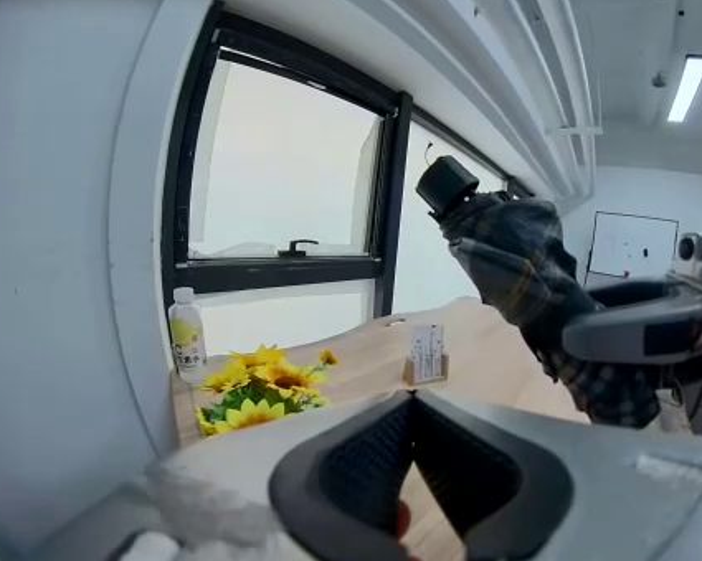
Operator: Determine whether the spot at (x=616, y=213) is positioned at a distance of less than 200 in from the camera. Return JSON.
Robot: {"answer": true}
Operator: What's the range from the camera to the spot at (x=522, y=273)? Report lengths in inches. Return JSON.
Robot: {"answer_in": 4.6}
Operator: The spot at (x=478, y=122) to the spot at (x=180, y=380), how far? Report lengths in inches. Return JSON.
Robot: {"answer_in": 65.3}
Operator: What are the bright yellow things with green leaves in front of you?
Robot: Sunflowers, possibly artificial
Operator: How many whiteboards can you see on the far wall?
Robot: There is one whiteboard on the far wall.
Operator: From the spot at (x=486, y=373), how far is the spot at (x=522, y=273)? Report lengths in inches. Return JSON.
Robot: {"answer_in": 21.8}
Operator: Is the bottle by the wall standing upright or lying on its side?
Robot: The bottle is standing upright.
